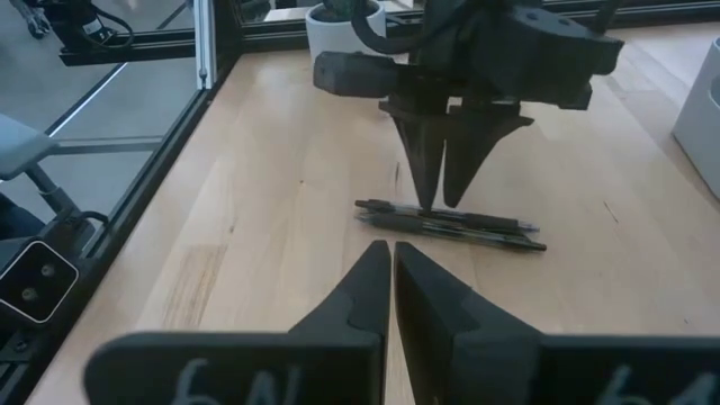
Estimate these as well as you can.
In the camera picture, the vertical way to aim at the potted plant at x=331, y=34 is up.
The left-right offset of the potted plant at x=331, y=34 with respect to the end effector is 45 mm left.
The distance from the camera to the potted plant at x=331, y=34 is 434 mm.
